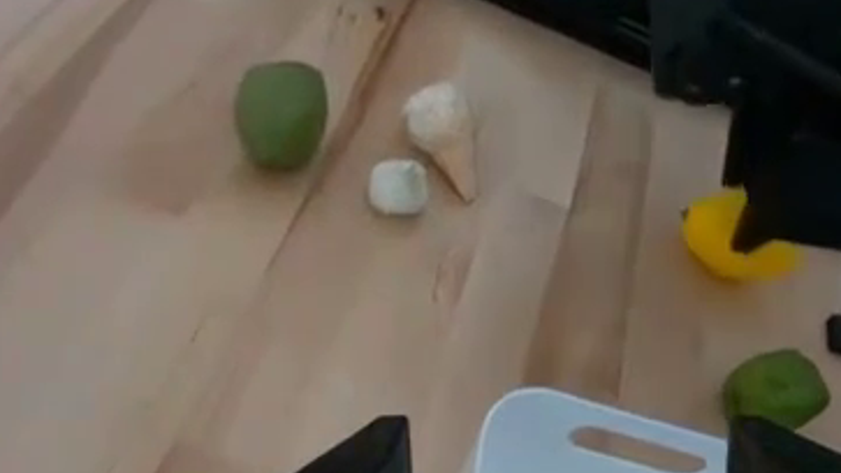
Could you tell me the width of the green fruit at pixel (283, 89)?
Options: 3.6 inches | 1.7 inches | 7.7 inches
1.7 inches
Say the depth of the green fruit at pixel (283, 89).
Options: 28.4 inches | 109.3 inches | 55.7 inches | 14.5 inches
14.5 inches
